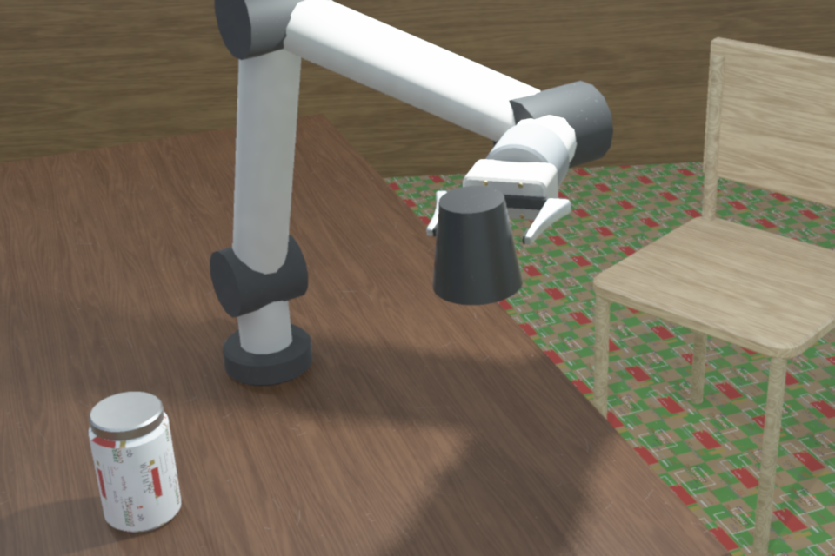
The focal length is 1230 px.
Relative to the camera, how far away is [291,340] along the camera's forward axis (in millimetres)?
1586

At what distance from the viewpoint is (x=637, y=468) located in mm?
1365

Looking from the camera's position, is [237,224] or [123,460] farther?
[237,224]

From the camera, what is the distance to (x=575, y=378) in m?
2.963

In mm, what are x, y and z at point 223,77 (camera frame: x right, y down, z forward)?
(-628, -651, 4009)

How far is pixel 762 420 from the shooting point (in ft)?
9.070

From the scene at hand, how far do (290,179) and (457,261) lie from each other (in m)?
0.439

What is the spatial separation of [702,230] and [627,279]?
284 millimetres

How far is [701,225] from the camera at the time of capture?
8.583ft

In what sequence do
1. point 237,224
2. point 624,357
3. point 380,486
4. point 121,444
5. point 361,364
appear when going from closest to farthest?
1. point 121,444
2. point 380,486
3. point 237,224
4. point 361,364
5. point 624,357

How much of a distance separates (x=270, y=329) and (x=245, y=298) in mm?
68

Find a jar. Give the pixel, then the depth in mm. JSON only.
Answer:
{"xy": [134, 461], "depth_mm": 1257}

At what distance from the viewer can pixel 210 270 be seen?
1.553 metres

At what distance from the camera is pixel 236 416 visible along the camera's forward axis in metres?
1.497

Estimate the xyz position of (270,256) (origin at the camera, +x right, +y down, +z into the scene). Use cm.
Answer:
(-17.7, -2.6, 149.1)

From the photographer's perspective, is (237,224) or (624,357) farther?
(624,357)

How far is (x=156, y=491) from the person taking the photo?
1.284m

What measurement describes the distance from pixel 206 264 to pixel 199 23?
2.220 m
